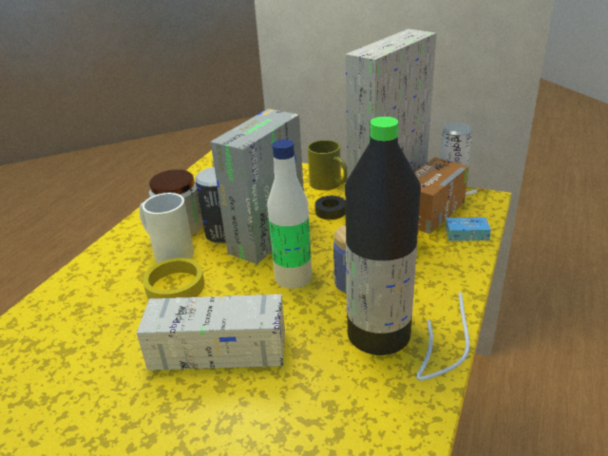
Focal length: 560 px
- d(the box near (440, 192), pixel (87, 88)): 103.1 in
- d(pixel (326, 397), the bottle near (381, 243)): 8.1 in
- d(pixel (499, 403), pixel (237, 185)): 43.3 in
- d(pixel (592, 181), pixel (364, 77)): 82.3 in
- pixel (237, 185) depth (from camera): 33.8 in
